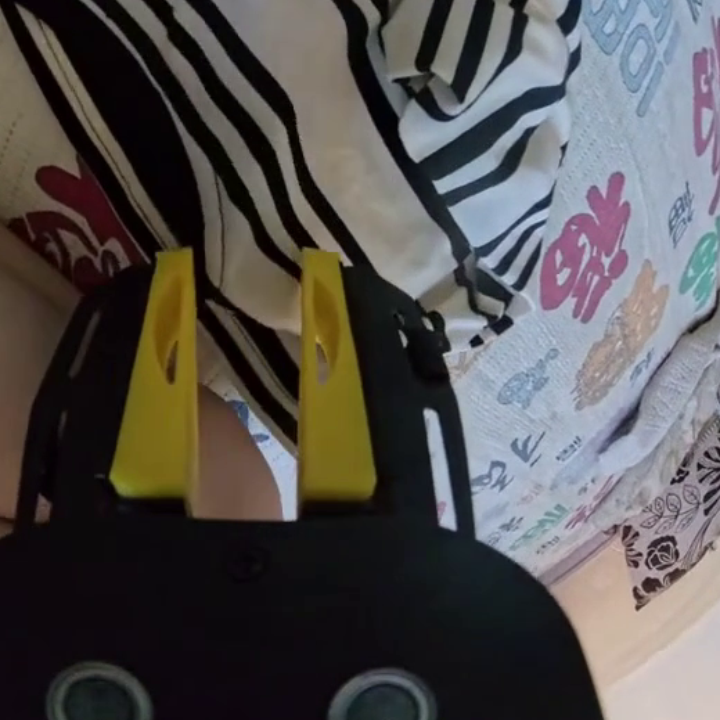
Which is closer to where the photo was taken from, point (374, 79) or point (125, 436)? point (125, 436)
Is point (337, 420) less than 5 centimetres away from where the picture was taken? no
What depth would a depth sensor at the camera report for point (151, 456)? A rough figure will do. 6 centimetres
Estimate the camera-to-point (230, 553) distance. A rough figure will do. 5 centimetres
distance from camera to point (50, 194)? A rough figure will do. 12 centimetres
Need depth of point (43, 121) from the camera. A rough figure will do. 10 centimetres
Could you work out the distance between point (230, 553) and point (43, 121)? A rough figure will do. 17 centimetres
